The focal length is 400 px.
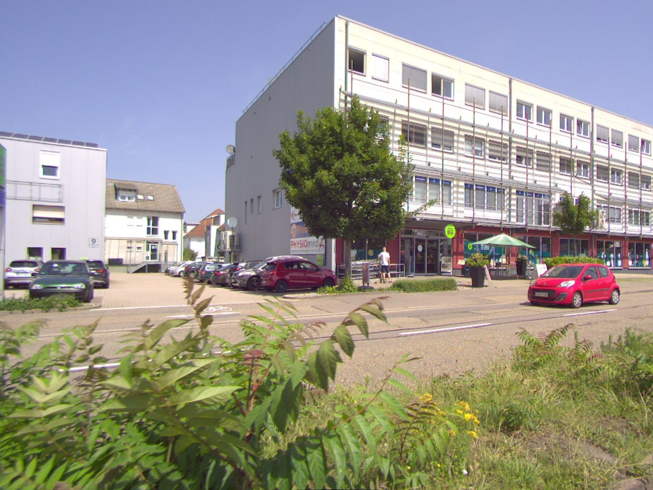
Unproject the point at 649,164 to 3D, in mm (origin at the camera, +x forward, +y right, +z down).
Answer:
(39529, 32675, -7805)

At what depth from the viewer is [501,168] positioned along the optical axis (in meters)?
29.0

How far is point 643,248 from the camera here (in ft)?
128

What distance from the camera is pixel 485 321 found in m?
9.60

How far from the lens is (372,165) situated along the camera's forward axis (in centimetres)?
1496

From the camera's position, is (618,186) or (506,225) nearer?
(506,225)

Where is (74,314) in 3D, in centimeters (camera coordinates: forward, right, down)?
(1034, -635, 168)

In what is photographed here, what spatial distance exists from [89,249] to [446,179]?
82.3 feet

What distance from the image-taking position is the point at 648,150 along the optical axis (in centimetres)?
3946

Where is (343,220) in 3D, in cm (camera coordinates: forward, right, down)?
(1590, 69, -94)

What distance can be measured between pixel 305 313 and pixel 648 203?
40327 mm

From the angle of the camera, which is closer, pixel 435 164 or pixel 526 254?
pixel 435 164

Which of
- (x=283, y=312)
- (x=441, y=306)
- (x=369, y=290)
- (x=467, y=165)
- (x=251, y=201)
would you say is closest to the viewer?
(x=283, y=312)

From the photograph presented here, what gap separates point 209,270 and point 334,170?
13808 mm

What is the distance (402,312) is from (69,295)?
9333 millimetres

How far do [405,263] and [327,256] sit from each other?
212 inches

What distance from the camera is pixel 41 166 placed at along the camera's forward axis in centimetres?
2766

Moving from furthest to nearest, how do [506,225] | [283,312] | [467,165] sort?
[506,225] > [467,165] > [283,312]

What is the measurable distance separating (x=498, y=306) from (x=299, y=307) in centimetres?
625

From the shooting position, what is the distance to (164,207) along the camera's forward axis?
169 ft

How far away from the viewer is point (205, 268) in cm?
2962

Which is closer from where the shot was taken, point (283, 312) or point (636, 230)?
point (283, 312)

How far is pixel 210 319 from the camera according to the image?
10.2 m
